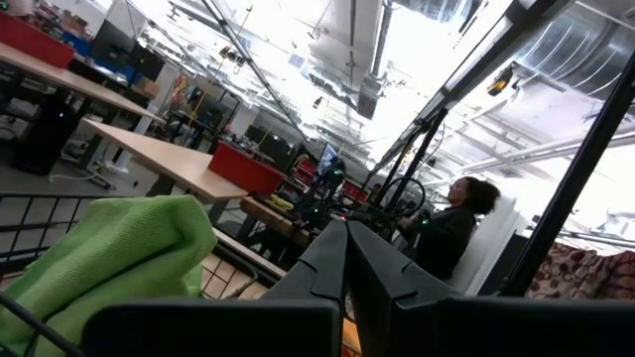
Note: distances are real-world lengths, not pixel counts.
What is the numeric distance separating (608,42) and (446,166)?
11.297ft

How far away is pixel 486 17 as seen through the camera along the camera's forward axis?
2.135 meters

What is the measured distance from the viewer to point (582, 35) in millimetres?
2165

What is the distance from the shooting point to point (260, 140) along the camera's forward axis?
539.5 cm

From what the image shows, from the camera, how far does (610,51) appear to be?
84.62 inches

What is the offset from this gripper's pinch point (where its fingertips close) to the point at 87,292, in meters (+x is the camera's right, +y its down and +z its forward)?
(-0.205, 0.074, 0.158)

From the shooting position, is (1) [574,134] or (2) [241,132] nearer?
(1) [574,134]

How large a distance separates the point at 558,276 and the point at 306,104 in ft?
13.953

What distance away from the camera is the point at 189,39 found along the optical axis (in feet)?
17.532

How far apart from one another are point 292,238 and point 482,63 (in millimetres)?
1791

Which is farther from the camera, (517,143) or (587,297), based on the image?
(517,143)

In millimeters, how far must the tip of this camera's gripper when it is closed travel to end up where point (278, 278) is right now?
755

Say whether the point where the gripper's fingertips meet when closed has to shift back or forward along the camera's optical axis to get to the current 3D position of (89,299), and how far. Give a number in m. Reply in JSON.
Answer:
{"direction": "forward", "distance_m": 0.151}

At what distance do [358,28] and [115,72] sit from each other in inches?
124.23

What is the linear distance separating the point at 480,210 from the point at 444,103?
1.234 meters

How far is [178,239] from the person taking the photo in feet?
0.969

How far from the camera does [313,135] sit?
5606 mm

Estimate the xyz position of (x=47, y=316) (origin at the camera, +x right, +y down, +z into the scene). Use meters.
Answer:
(-0.222, 0.110, 0.259)

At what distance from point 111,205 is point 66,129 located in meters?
3.330

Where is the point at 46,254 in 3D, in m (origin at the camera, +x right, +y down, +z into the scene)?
(-0.260, 0.069, 0.302)

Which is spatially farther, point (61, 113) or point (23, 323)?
point (61, 113)

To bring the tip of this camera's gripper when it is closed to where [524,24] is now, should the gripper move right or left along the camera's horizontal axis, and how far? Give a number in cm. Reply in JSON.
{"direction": "right", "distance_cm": 108.1}

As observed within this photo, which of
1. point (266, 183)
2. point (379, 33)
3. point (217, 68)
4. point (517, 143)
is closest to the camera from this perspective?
point (266, 183)

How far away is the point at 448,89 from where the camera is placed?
2833mm

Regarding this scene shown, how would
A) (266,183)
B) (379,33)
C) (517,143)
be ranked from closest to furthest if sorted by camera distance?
(266,183)
(379,33)
(517,143)

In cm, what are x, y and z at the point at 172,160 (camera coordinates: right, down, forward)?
(-80.7, -11.5, 175.0)

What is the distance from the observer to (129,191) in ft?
11.338
